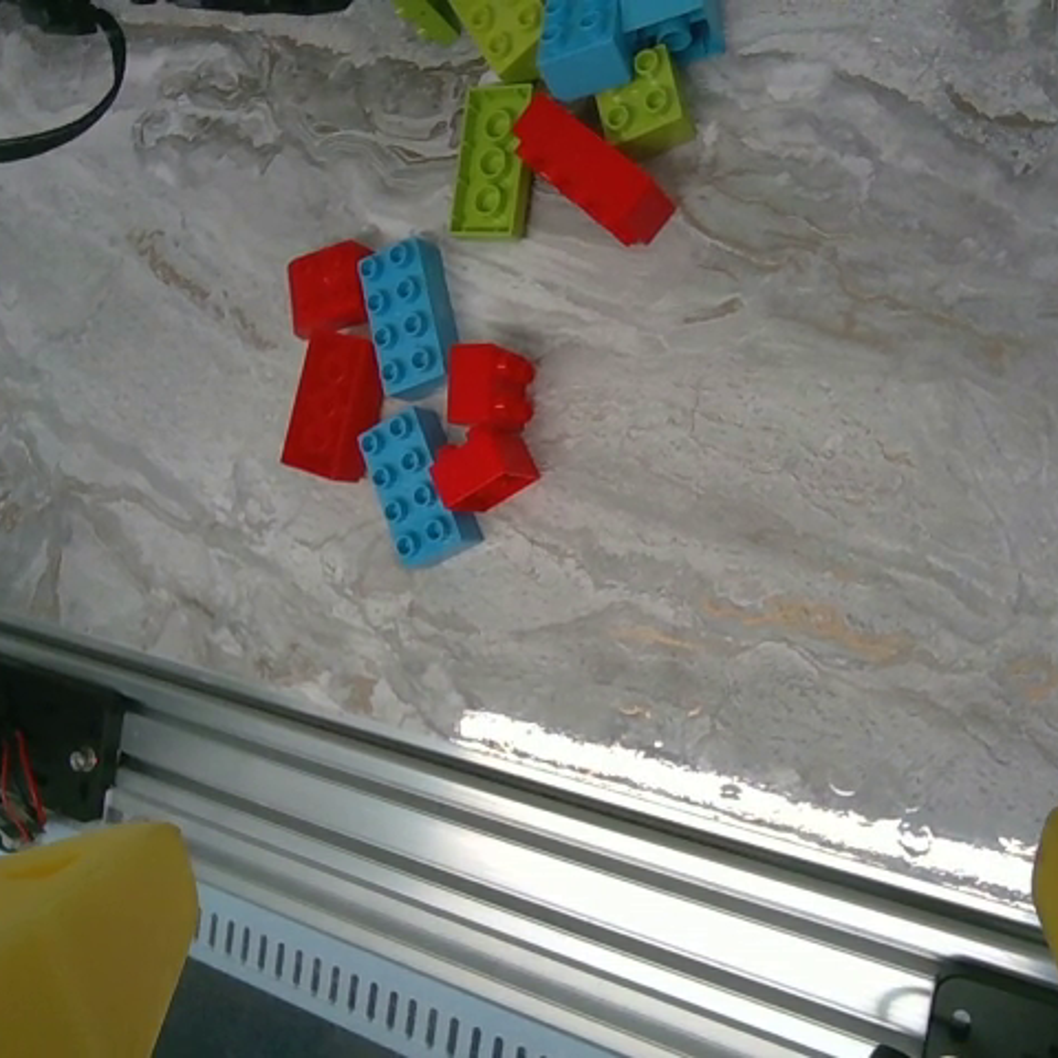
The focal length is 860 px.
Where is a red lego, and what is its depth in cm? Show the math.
Location: (560, 148)
Opposite edges: (523, 117), (660, 228)
Span in the image = √((660 - 523)² + (228 - 117)²) = 176 px
True span ≈ 6.9 cm
Distance = focal length · true span / span in the image = 860 · 6.9 / 176 = 33.7 cm
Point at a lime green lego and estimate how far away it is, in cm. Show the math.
Location: (492, 177)
Opposite edges: (486, 238), (505, 84)
Span in the image = √((505 - 486)² + (238 - 84)²) = 155 px
True span ≈ 6.5 cm
Distance = focal length · true span / span in the image = 860 · 6.5 / 155 = 36.1 cm
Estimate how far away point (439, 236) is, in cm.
38.6
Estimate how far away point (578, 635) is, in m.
0.357
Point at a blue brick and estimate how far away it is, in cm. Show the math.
Location: (433, 534)
Opposite edges: (392, 417), (445, 559)
Span in the image = √((445 - 392)² + (559 - 417)²) = 152 px
True span ≈ 6.6 cm
Distance = focal length · true span / span in the image = 860 · 6.6 / 152 = 37.3 cm
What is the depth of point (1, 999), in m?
0.066
